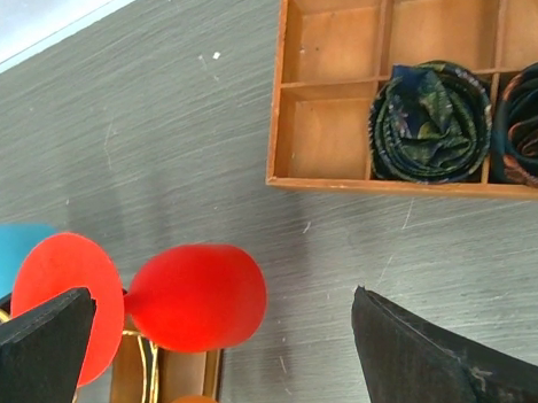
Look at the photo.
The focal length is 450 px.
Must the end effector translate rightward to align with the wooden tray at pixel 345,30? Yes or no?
yes
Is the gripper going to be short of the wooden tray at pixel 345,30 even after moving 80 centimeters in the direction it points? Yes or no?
no
